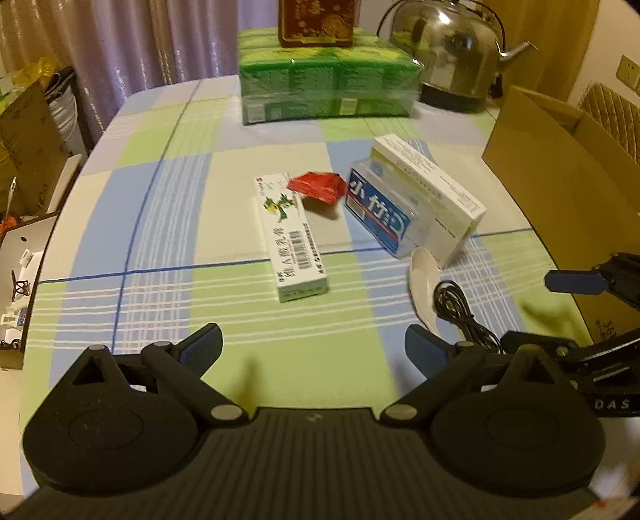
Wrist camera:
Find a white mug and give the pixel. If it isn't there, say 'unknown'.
unknown
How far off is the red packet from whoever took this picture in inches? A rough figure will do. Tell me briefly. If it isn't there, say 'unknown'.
The red packet sits about 10 in away.
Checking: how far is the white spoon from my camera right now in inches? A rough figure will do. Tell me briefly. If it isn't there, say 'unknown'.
About 10 in from the camera.
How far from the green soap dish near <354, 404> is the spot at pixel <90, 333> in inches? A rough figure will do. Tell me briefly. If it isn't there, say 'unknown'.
unknown
